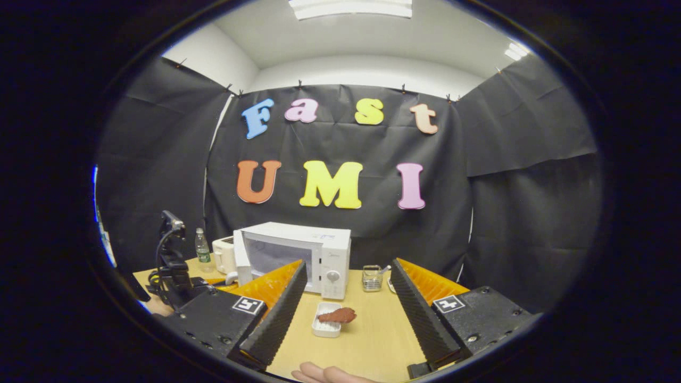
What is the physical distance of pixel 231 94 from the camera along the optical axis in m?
1.005

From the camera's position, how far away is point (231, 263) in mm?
510

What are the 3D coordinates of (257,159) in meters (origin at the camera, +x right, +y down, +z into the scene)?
(-0.565, -0.265, 1.016)

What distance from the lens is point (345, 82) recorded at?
1174 mm

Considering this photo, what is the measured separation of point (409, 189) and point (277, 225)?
76.8 centimetres

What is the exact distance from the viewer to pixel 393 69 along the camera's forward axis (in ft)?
4.120

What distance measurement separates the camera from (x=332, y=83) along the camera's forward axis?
1.165 metres

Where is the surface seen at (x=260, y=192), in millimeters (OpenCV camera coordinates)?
(-518, -15, 995)

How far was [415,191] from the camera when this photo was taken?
95.0 cm

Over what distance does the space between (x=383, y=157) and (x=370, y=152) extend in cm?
8.9

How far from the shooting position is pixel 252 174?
3.306 feet

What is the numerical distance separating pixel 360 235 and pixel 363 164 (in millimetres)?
482

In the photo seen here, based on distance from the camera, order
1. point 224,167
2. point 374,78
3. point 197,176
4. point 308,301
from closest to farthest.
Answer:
point 308,301 → point 197,176 → point 224,167 → point 374,78

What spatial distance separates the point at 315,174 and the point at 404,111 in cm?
79.9

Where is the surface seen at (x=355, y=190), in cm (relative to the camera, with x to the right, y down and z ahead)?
(7.2, -3.2, 100.1)

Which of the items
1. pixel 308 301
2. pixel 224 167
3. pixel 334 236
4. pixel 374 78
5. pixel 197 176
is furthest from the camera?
pixel 374 78

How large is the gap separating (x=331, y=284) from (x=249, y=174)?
2.978 ft

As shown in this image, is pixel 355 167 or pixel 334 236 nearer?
pixel 334 236

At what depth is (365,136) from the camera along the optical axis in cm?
102.9

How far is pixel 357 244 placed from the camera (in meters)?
0.956

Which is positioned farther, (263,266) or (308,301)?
(263,266)

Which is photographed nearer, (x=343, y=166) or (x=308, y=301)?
(x=308, y=301)

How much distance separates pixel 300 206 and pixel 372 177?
18.63 inches
